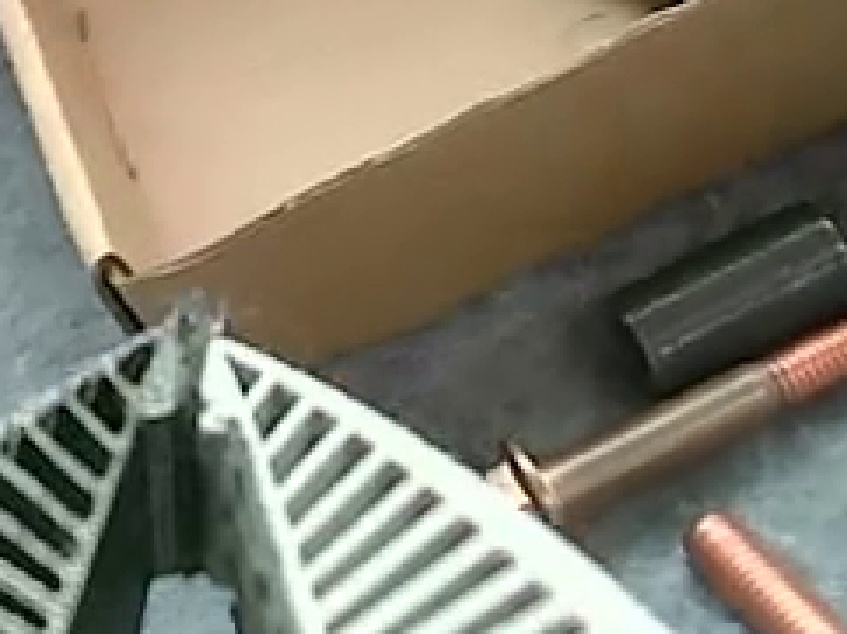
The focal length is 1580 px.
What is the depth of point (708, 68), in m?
0.23
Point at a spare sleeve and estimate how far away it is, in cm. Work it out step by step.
Position in the image: (743, 288)
Opposite edges: (635, 348), (845, 243)
Apparent size = sqrt((845 - 635)^2 + (348 - 243)^2) = 235 px
Actual size: about 3.4 cm
Depth = focal length * actual size / apparent size = 1580 * 3.4 / 235 = 22.9 cm
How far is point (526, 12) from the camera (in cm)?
29.3
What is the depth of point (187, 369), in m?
0.12
